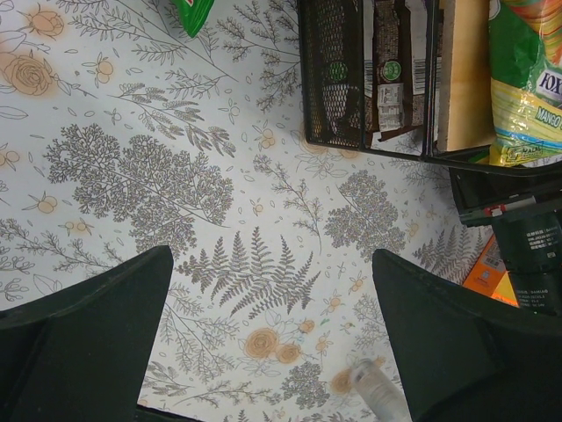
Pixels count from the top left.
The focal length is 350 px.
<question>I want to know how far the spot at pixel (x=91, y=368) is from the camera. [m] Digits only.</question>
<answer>0.087</answer>
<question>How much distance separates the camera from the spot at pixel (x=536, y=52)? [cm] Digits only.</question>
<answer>15.6</answer>
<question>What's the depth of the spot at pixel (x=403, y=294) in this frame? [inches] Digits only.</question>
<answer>4.5</answer>
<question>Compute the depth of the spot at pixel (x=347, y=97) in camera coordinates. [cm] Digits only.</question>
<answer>30.0</answer>
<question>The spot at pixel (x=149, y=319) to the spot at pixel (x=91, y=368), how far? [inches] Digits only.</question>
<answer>1.5</answer>
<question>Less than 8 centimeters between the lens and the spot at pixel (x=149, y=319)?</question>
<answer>No.</answer>
